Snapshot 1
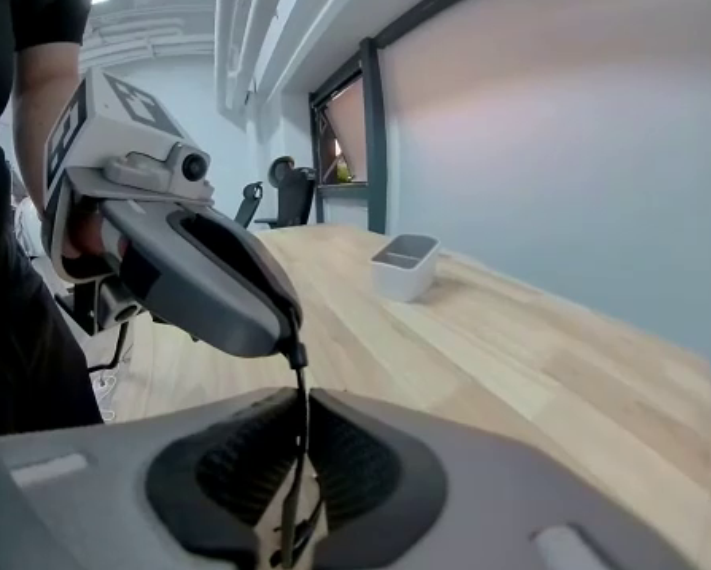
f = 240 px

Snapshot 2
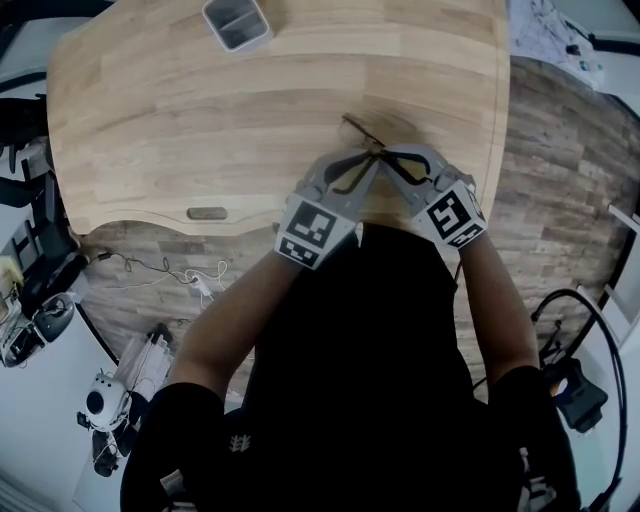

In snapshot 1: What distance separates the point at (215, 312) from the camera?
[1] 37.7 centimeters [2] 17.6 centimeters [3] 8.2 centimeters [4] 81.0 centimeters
3
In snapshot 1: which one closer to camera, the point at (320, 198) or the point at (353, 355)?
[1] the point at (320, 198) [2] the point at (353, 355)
2
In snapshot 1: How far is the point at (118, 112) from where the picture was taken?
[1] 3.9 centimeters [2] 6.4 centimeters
2
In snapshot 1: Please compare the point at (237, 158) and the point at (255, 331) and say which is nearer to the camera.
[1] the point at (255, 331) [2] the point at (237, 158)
1
